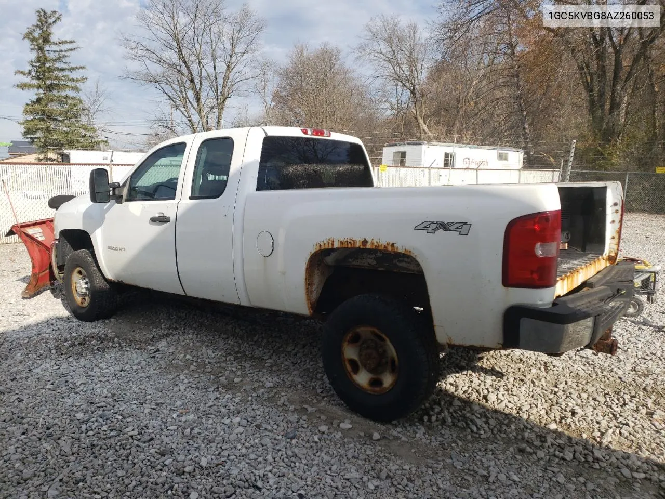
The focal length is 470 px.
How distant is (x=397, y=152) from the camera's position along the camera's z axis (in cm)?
2792

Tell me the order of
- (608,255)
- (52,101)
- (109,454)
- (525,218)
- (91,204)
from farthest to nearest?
1. (52,101)
2. (91,204)
3. (608,255)
4. (109,454)
5. (525,218)

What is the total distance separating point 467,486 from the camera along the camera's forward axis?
101 inches

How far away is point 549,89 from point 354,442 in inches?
1003

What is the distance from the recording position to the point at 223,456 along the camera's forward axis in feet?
9.25

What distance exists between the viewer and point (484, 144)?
123ft

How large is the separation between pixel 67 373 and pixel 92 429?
102cm

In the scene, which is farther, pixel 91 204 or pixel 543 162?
pixel 543 162

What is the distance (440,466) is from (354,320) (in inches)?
38.8

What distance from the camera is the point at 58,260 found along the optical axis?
18.4 ft

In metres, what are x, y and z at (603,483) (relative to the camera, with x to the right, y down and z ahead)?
(1.48, 1.28, 2.59)

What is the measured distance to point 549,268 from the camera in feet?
8.02

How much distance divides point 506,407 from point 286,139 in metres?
2.74

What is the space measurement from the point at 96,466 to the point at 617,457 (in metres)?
3.05

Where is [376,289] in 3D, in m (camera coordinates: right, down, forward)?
(0.32, 0.29, 3.47)

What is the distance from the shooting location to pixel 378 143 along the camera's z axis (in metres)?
37.4

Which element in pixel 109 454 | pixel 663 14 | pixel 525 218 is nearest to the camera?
pixel 525 218

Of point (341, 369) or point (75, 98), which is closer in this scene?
point (341, 369)

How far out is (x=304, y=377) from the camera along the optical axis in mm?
3887

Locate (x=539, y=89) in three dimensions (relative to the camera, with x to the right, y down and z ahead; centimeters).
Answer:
(1080, -838, 2475)

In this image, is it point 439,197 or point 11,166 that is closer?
point 439,197

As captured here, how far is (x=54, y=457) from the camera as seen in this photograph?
281 cm

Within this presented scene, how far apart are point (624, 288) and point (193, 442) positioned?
122 inches
